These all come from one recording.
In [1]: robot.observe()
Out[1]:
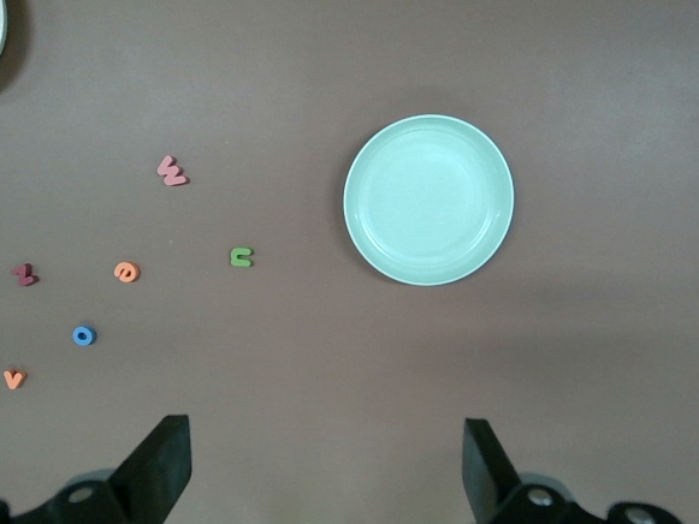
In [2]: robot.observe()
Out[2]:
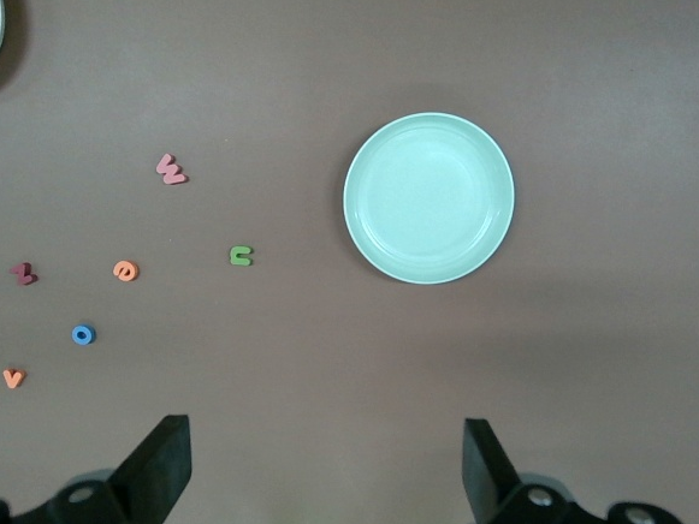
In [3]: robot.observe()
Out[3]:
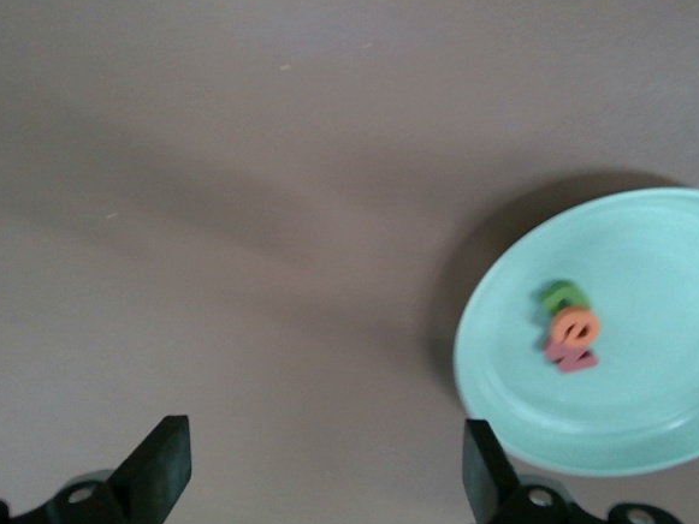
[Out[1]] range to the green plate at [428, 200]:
56 cm.
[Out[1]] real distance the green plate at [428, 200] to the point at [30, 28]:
50 cm.
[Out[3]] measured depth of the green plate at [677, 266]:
26 cm.
